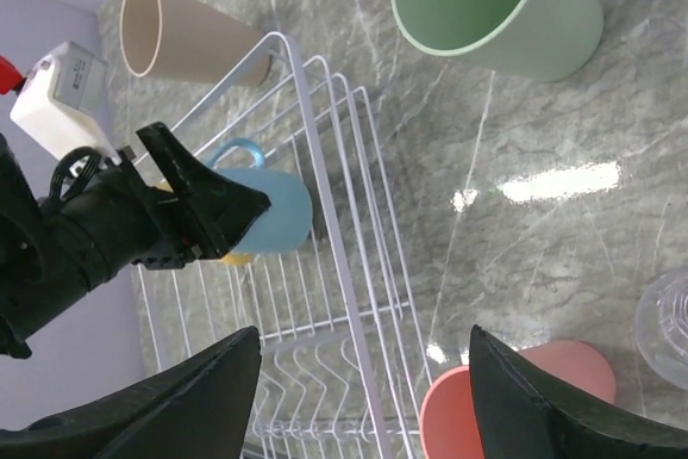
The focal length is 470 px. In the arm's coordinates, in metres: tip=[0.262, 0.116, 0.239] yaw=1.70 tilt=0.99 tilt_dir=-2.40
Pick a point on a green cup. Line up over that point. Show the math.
Green cup: pixel (539, 39)
Spot straight below the gripper: (595, 278)
Error right in the picture ≈ -0.005 m
Error up in the picture ≈ 0.131 m
Picture right, in the arm's axes = (cos(yaw), sin(yaw)) = (cos(1.70), sin(1.70)) = (-0.129, 0.992)
Picture up, in the arm's axes = (-sin(yaw), cos(yaw)) = (-0.992, -0.129)
Move = error right × picture right + error up × picture up = -0.005 × (-0.129, 0.992) + 0.131 × (-0.992, -0.129) = (-0.129, -0.022) m
Target = tip + move = (0.262, 0.116) + (-0.129, -0.022) = (0.133, 0.094) m
Distance to move = √((-0.129)² + (-0.022)²) = 0.131 m
Lined up before moving (within 0.02 m)? 0.131 ≥ 0.02, so no
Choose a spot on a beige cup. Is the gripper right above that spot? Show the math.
Beige cup: pixel (180, 39)
Spot straight below the gripper: (595, 278)
Error right in the picture ≈ -0.332 m
Error up in the picture ≈ 0.205 m
Picture right, in the arm's axes = (cos(yaw), sin(yaw)) = (cos(1.70), sin(1.70)) = (-0.129, 0.992)
Picture up, in the arm's axes = (-sin(yaw), cos(yaw)) = (-0.992, -0.129)
Move = error right × picture right + error up × picture up = -0.332 × (-0.129, 0.992) + 0.205 × (-0.992, -0.129) = (-0.161, -0.356) m
Target = tip + move = (0.262, 0.116) + (-0.161, -0.356) = (0.101, -0.240) m
Distance to move = √((-0.161)² + (-0.356)²) = 0.391 m
Lined up (within 0.02 m)? 0.391 ≥ 0.02, so no
